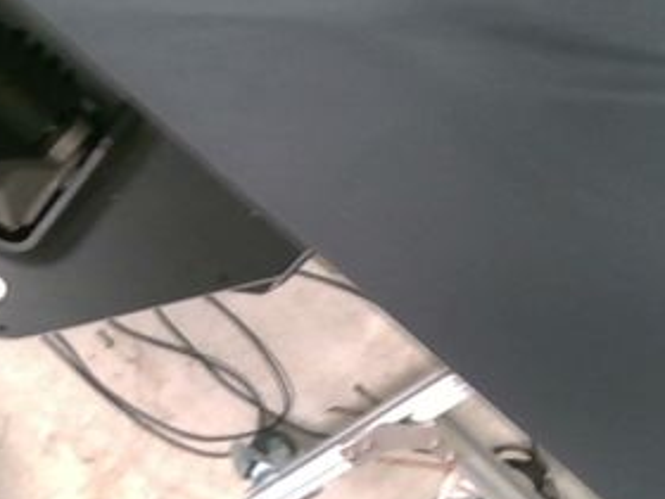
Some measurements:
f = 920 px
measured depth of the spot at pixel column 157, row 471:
153.3 centimeters
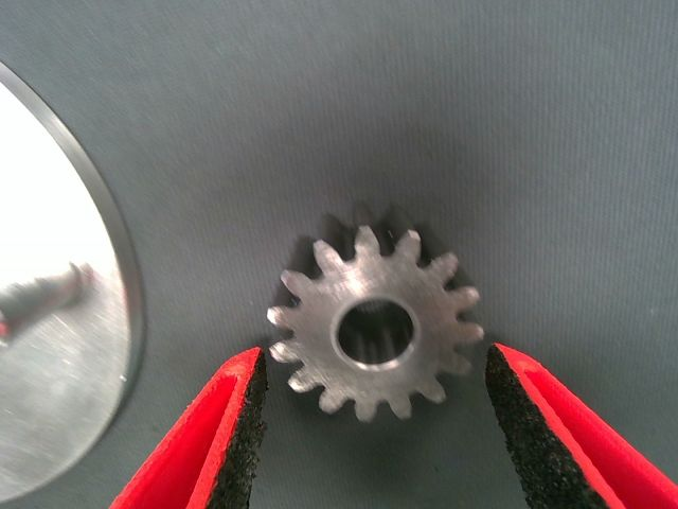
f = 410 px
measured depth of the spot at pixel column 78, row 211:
8.7 centimeters
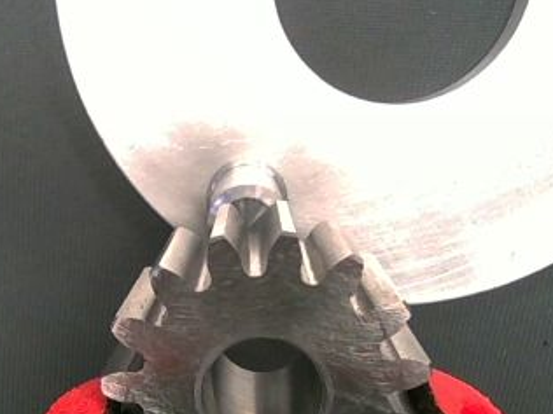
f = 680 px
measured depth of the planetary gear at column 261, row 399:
9.2 centimeters
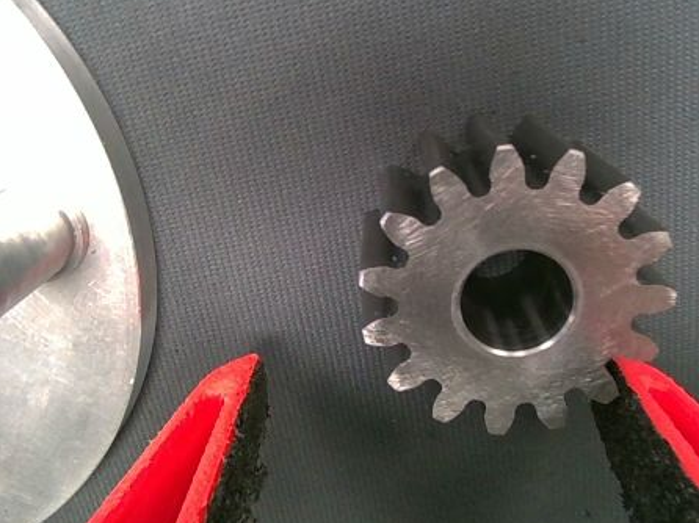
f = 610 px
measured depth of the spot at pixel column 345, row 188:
9.7 centimeters
